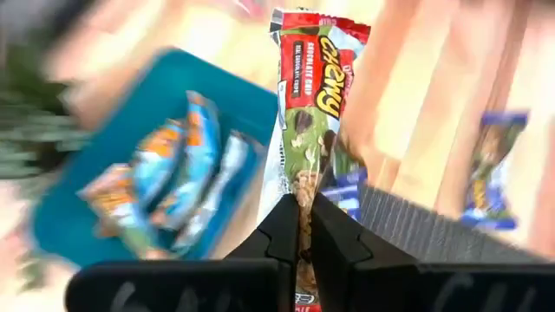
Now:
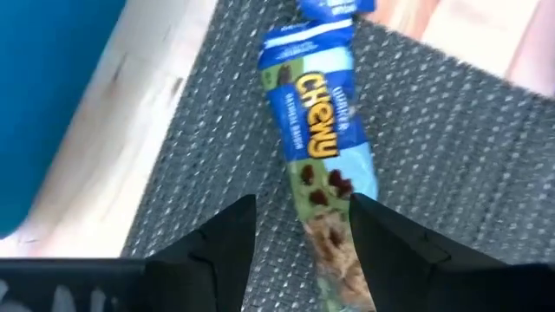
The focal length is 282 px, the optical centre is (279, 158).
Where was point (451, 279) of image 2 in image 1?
on the gripper
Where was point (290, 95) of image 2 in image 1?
moved
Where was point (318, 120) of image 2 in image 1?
moved
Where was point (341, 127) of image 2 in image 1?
moved
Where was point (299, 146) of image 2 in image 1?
moved
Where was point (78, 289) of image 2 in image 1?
on the gripper
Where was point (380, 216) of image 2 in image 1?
on the gripper
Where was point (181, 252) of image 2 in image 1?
on the gripper
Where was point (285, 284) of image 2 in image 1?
out of view
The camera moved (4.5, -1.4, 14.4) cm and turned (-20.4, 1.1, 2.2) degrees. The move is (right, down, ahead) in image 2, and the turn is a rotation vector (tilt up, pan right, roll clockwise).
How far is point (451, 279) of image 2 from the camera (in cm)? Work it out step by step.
Same point in image 1: it moves with the camera, so can't triangulate
Depth ≈ 5.3 cm
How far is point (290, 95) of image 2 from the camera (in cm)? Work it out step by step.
Same point in image 1: it moved, so can't triangulate
Depth ≈ 11.1 cm
